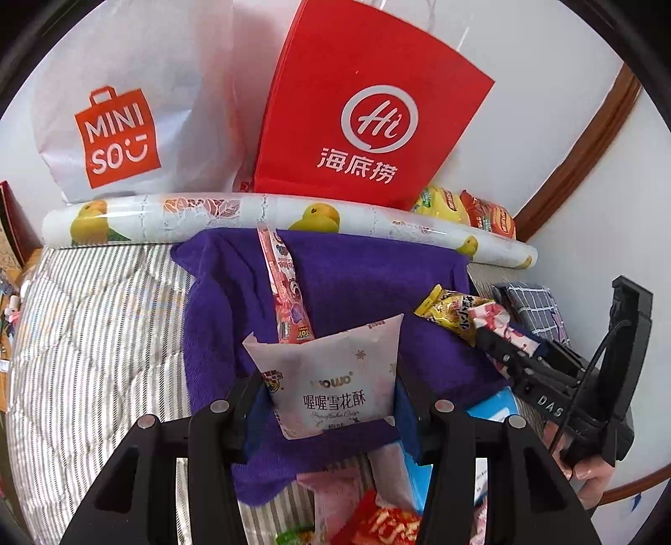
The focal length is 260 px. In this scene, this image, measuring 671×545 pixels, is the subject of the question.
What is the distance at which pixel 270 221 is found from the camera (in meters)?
0.24

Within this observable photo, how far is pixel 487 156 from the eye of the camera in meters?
0.40

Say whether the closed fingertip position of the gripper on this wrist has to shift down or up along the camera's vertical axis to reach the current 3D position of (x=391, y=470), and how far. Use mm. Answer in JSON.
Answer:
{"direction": "down", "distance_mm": 97}

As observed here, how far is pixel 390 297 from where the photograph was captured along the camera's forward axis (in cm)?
29.4

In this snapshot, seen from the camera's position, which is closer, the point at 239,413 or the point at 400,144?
the point at 239,413

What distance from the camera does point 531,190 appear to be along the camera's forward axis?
0.50 meters

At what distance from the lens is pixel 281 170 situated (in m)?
0.26

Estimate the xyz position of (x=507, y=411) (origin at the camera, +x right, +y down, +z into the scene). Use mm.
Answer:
(172, 117, 188)

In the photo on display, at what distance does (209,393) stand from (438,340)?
9.64 inches

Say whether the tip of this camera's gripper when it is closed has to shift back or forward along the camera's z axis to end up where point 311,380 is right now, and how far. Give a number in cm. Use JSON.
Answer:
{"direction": "back", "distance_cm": 3.5}

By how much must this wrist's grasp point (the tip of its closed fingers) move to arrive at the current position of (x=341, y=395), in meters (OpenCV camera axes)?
(0.004, 0.006, -0.034)

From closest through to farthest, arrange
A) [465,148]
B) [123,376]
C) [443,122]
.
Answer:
[123,376] < [443,122] < [465,148]

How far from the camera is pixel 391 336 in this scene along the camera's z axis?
0.10 meters

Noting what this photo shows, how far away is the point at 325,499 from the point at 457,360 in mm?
214

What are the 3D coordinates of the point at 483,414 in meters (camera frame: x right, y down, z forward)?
(0.135, 0.109, 0.179)

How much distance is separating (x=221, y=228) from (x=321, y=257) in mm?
110

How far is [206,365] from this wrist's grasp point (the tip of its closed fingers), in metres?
0.09

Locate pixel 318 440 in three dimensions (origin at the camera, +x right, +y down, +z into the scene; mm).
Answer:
(-9, 105, 160)

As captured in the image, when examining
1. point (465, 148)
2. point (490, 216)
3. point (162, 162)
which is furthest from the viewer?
point (490, 216)

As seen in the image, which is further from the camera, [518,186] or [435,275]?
[518,186]

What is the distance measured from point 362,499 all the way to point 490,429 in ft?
0.44

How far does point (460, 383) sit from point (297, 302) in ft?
0.68

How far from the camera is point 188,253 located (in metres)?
0.22

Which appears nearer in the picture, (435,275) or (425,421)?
(425,421)

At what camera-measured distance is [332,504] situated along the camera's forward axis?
13.9 cm

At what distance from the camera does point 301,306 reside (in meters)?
0.22

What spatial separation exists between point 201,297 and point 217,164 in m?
0.15
